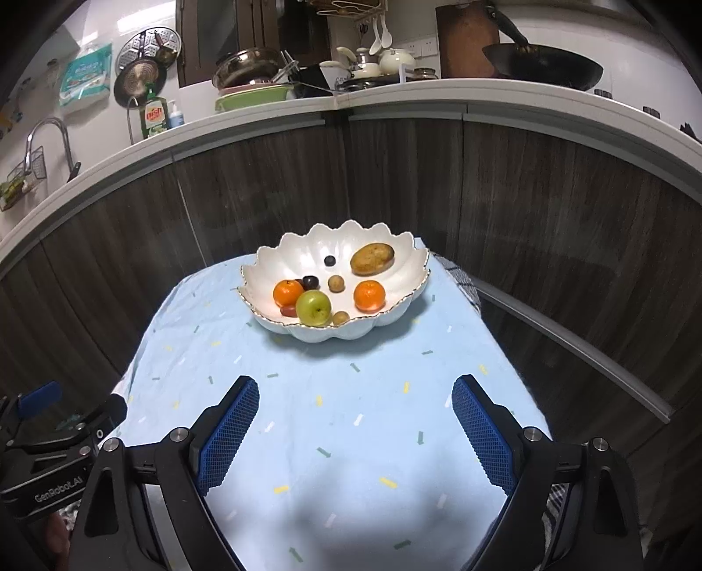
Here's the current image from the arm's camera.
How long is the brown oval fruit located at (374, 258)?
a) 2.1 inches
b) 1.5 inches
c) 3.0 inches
c)
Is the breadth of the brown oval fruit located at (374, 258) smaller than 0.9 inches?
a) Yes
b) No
b)
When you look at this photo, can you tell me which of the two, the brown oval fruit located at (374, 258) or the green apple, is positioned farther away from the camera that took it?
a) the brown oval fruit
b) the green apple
a)
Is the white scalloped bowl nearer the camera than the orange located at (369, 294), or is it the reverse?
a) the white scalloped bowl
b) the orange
b)
